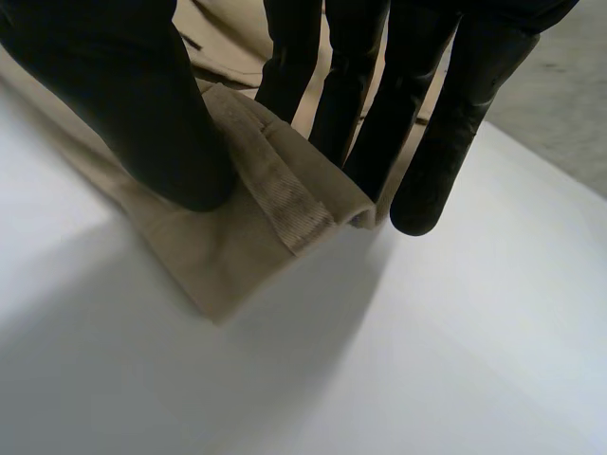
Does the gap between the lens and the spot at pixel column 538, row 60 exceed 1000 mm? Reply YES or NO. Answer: NO
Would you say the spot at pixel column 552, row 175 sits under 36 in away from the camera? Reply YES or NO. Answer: YES
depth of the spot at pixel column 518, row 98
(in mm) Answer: Approx. 574 mm
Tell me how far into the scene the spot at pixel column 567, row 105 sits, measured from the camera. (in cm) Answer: Approx. 55.2 cm
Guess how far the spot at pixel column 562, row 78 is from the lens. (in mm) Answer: Approx. 540 mm
